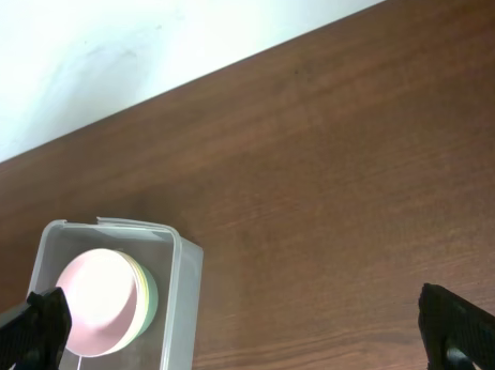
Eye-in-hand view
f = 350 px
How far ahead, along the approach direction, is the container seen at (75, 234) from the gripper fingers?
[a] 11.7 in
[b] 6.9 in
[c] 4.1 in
a
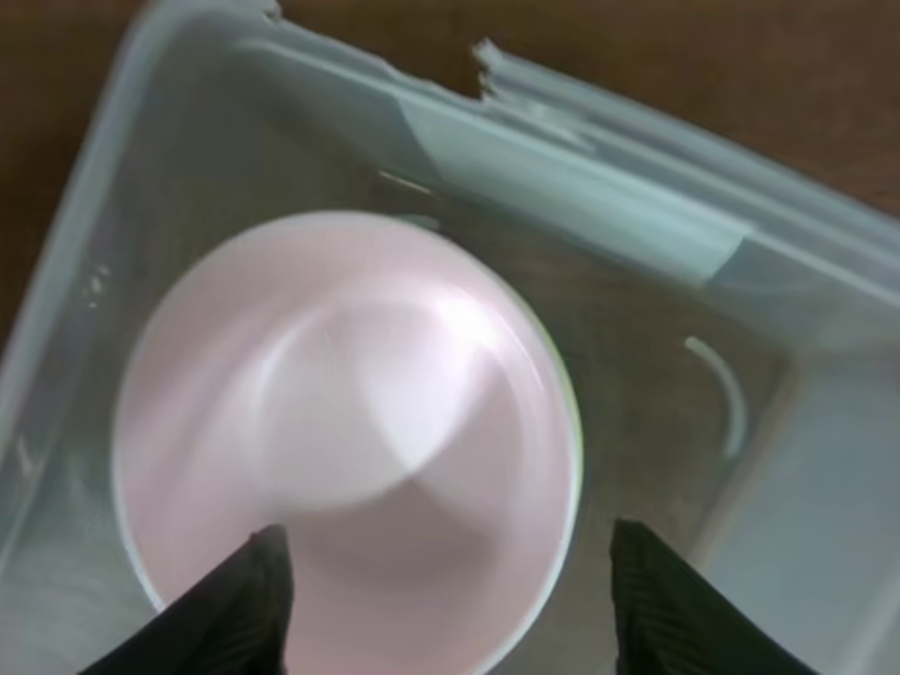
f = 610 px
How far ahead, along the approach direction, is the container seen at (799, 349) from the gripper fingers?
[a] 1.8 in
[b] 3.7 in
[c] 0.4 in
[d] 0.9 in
b
